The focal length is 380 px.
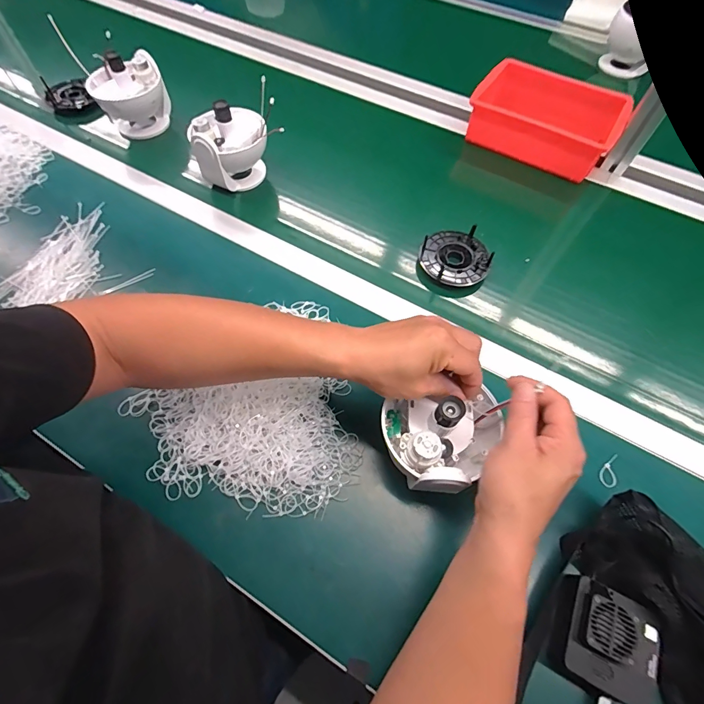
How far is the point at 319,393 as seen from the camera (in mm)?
448

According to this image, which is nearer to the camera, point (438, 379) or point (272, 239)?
point (438, 379)

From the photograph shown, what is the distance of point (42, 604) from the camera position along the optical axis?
0.20 metres

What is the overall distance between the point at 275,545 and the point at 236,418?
5.32 inches

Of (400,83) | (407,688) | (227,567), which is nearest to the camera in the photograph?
(407,688)

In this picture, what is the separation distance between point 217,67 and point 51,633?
1.05 metres

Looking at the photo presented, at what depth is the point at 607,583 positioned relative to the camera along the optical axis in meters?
0.34

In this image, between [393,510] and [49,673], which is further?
[393,510]

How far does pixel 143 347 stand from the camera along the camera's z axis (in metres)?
0.32

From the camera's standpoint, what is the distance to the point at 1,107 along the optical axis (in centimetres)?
74.2

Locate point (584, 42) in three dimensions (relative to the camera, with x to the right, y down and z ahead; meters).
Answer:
(0.569, -0.757, 0.926)

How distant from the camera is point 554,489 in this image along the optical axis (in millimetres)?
280

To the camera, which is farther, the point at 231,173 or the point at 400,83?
the point at 400,83

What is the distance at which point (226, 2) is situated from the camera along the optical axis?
1227 millimetres

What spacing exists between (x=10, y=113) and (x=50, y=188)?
11.25 inches

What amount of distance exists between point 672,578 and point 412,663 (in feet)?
0.77

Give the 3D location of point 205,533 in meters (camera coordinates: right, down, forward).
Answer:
(-0.150, 0.185, 0.388)

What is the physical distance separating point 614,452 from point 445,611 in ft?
0.90

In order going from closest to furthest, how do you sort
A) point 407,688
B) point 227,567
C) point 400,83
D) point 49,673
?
point 49,673 < point 407,688 < point 227,567 < point 400,83

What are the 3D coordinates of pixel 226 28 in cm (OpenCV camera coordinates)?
(-30.0, -77.5, 90.7)

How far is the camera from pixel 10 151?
632 millimetres

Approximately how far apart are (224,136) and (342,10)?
94.5cm

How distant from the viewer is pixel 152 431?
17.01 inches
